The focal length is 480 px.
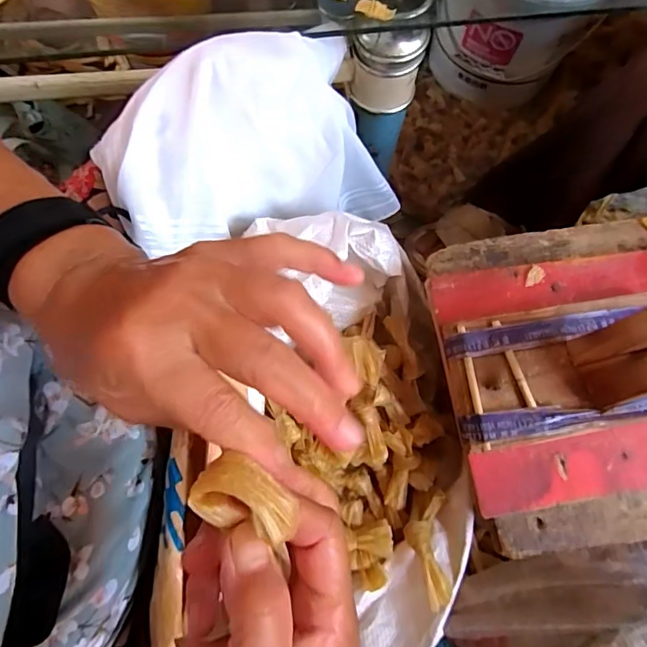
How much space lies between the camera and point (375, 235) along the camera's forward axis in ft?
1.303

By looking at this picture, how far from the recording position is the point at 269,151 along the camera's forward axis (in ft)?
1.287

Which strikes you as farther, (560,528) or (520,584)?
(520,584)

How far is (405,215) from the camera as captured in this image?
32.78 inches

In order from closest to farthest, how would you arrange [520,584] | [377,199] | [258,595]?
[258,595] → [377,199] → [520,584]

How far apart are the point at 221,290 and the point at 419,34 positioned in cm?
40.0

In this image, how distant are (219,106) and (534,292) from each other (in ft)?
0.939

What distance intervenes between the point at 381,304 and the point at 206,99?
228mm

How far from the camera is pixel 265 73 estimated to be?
1.203 ft

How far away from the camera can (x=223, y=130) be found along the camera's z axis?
0.377m

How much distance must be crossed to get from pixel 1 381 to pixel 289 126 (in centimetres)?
27.0

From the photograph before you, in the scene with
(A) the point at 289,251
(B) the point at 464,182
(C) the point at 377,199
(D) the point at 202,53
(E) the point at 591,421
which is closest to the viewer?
(A) the point at 289,251

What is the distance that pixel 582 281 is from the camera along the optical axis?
14.49 inches

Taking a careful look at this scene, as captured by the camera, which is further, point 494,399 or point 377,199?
point 377,199

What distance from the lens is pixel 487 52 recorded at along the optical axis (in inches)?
27.46

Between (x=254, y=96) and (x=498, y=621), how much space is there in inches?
25.12

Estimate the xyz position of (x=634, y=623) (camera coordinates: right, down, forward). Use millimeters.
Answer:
(356, 337, 586)

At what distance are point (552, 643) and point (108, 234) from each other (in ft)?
2.170

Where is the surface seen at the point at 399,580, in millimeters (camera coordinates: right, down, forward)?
(59, 194, 396)

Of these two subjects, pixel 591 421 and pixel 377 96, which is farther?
pixel 377 96

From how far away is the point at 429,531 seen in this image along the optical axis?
38.5 cm

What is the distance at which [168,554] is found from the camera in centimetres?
34.8

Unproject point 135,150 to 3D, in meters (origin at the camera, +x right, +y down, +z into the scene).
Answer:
(-0.142, -0.133, 0.358)
